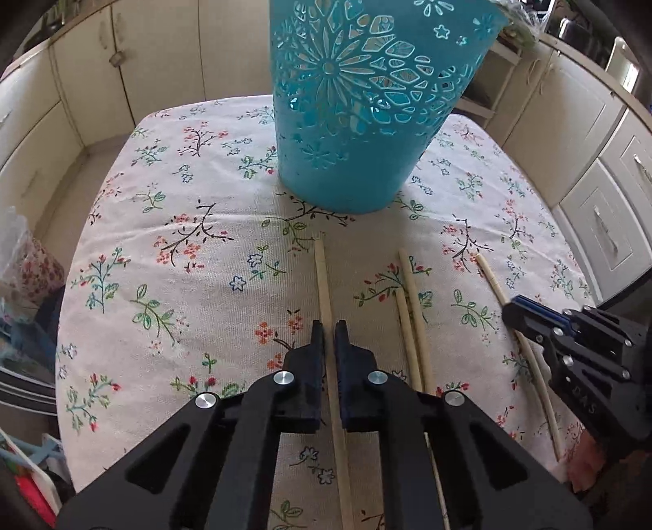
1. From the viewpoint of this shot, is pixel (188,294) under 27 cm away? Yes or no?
Yes.
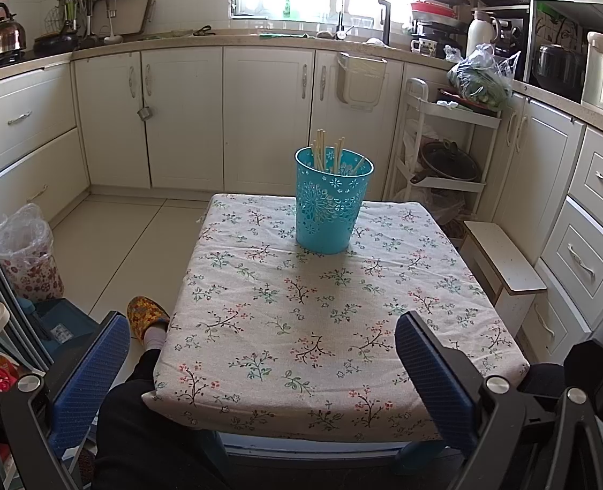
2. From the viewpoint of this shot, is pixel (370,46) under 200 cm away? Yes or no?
Yes.
